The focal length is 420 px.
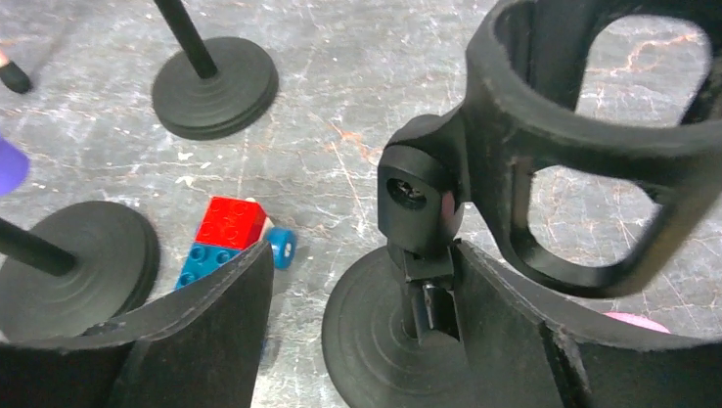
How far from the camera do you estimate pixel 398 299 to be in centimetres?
25.4

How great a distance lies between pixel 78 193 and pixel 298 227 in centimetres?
18.5

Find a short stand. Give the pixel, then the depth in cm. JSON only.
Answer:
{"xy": [414, 357], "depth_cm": 23.8}

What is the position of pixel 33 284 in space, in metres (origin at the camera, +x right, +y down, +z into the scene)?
(-0.217, 0.053, 0.281)

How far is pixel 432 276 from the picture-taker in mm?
141

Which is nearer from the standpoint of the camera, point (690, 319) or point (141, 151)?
point (690, 319)

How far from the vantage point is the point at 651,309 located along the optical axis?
252 mm

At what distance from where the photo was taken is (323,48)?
0.389 meters

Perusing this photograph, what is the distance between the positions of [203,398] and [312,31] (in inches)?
14.77

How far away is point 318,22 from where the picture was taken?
40.6 cm

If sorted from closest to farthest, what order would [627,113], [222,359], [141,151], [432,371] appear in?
[222,359], [432,371], [627,113], [141,151]

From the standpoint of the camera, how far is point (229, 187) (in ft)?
1.066

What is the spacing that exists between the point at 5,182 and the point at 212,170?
0.503 feet

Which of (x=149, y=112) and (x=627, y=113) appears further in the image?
(x=149, y=112)

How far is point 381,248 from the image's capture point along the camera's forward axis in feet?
0.913

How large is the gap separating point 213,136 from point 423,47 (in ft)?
0.648

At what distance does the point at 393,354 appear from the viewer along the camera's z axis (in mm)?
240

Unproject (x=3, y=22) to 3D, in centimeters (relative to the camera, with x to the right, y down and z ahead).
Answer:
(-38.5, -19.5, 45.7)
